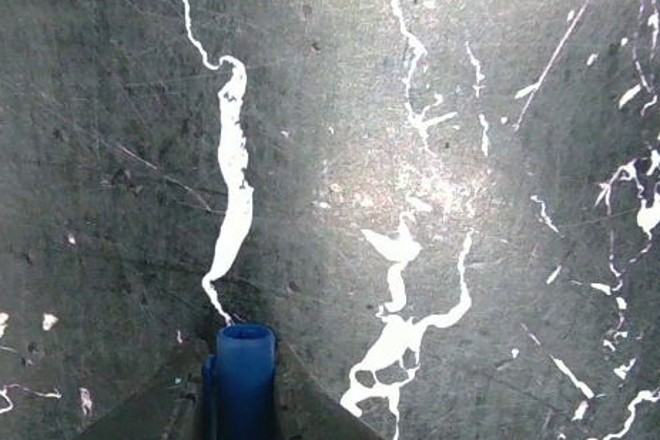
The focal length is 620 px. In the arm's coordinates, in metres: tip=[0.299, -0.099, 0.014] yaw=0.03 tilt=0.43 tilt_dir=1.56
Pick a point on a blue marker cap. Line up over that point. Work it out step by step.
Blue marker cap: pixel (238, 370)
Spot straight below the gripper: (237, 353)
Gap right in the picture ≈ 0.001 m
Gap up in the picture ≈ 0.018 m, after correcting for the viewing angle (in raw pixels, the point is below the landing spot)
Picture right, in the arm's axes = (cos(yaw), sin(yaw)) = (cos(0.03), sin(0.03)) = (1.000, 0.030)
Picture up, in the arm's axes = (-sin(yaw), cos(yaw)) = (-0.030, 1.000)
Move = gap right × picture right + gap up × picture up = 0.001 × (1.000, 0.030) + 0.018 × (-0.030, 1.000) = (0.000, 0.018) m
Target = tip + move = (0.299, -0.099) + (0.000, 0.018) = (0.299, -0.081) m
Length of the move = √(0.000² + 0.018²) = 0.018 m
Lined up before moving (within 0.02 m)? 0.018 < 0.02, so yes
